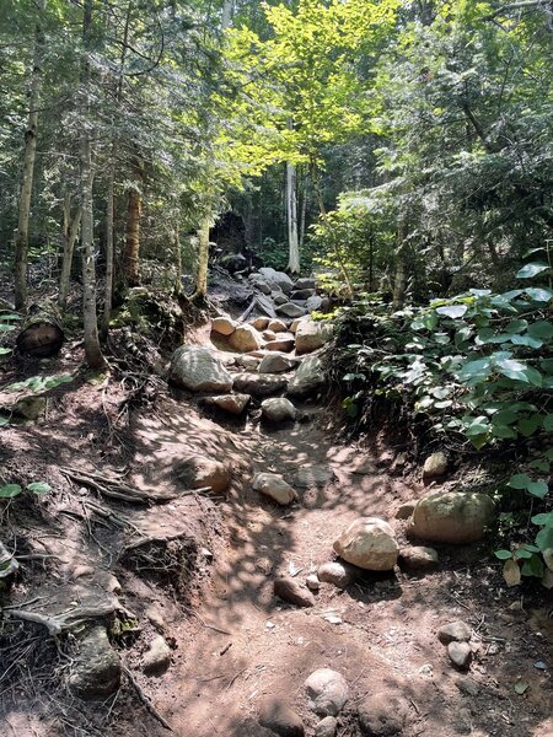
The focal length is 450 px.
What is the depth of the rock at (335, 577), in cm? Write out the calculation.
Opposite edges: (318, 568), (353, 580)
Physical span ≈ 31.9 cm
Span in the image = √((353 - 318)² + (580 - 568)²) = 37 px
Distance = focal length × physical span / span in the image = 450 × 31.9 / 37 = 388.0 cm
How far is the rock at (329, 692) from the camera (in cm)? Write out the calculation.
Opposite edges: (326, 668), (326, 716)
Physical span ≈ 28.9 cm
Span in the image = 716 - 668 = 48 px
Distance = focal length × physical span / span in the image = 450 × 28.9 / 48 = 270.9 cm
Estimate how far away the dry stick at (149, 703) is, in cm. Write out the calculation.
Opposite edges: (122, 666), (170, 731)
Physical span ≈ 45.9 cm
Span in the image = √((170 - 122)² + (731 - 666)²) = 81 px
Distance = focal length × physical span / span in the image = 450 × 45.9 / 81 = 255.0 cm
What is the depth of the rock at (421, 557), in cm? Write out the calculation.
Opposite edges: (399, 559), (438, 559)
Physical span ≈ 33.1 cm
Span in the image = 438 - 399 = 39 px
Distance = focal length × physical span / span in the image = 450 × 33.1 / 39 = 381.9 cm
